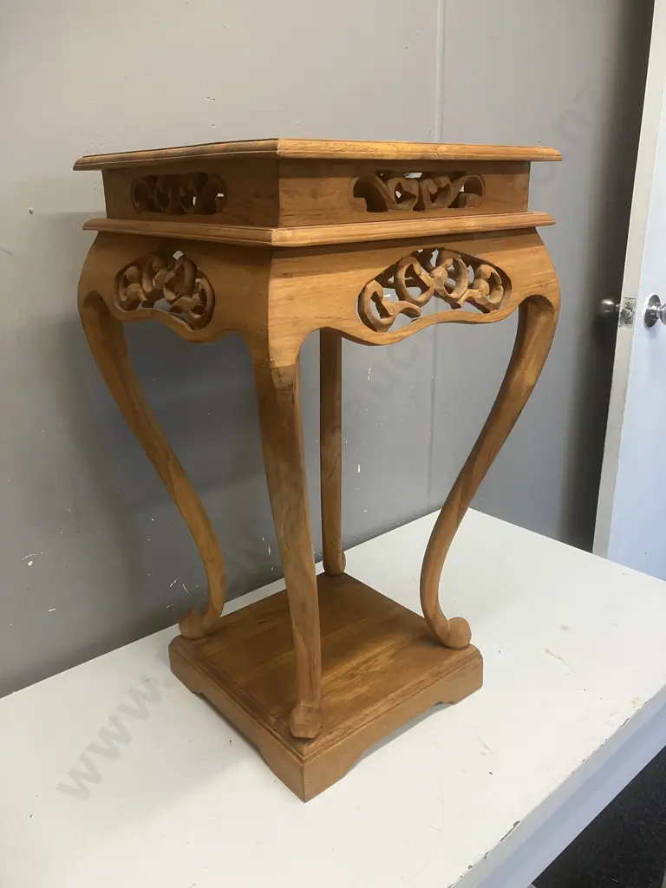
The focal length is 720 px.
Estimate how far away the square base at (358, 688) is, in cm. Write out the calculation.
Edges: (276, 775), (475, 646)
Real size ≈ 30.4 cm
Apparent size = √((475 − 276)² + (775 − 646)²) = 237 px
Distance = focal length × real size / apparent size = 720 × 30.4 / 237 = 92.4 cm
